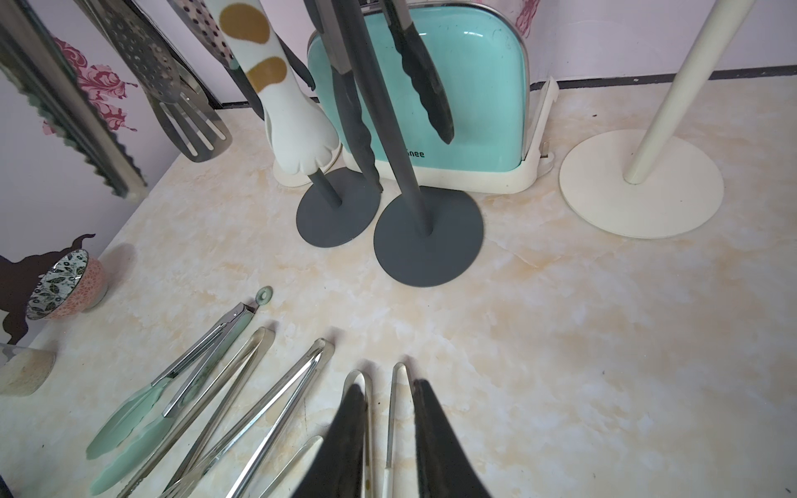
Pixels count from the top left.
Counting only the direction the gripper points, the dark rack bases @ (x=426, y=241) is ahead of the jaw tips by 249 mm.
For the jaws to reach the mint toaster @ (x=486, y=91), they need to travel 84 mm to the right, 87 mm up and 212 mm forward.
The lateral move that lines the hand up with the dark rack bases @ (x=426, y=241) is 45 mm to the right.
